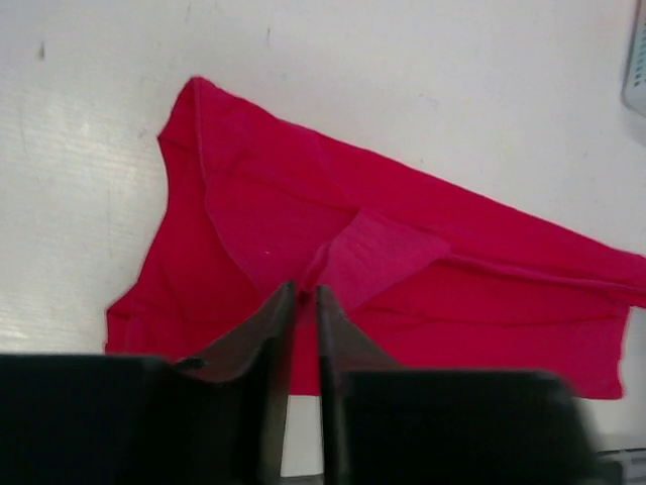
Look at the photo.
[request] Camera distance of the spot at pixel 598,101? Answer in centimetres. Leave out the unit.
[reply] 52.1
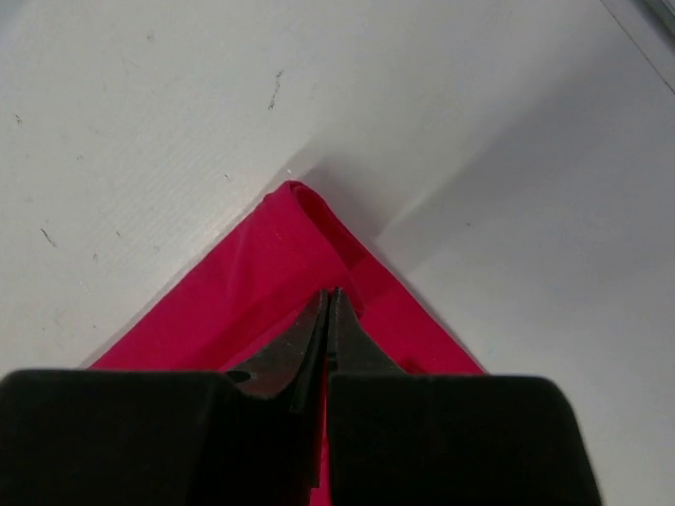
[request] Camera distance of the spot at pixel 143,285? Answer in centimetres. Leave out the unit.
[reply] 22.2
